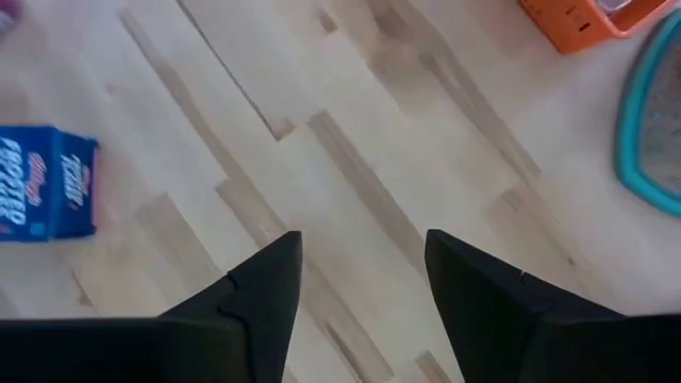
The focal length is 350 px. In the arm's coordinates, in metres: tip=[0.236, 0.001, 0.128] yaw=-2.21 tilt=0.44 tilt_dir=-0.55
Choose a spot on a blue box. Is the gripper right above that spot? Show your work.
Blue box: at (43, 197)
Going straight down, the gripper lands at: (362, 231)
Offset right in the image ≈ -0.198 m
Offset up in the image ≈ 0.022 m
Image right, in the arm's axes = (cos(yaw), sin(yaw)) = (cos(-2.21), sin(-2.21)) = (-0.597, -0.803)
Image up, in the arm's axes = (-sin(yaw), cos(yaw)) = (0.803, -0.597)
Move = offset right × image right + offset up × image up = -0.198 × (-0.597, -0.803) + 0.022 × (0.803, -0.597) = (0.136, 0.146) m
Target = tip + move = (0.236, 0.001) + (0.136, 0.146) = (0.372, 0.147) m
Distance to move = √(0.136² + 0.146²) = 0.200 m
Lined up (within 0.02 m)? 0.200 ≥ 0.02, so no
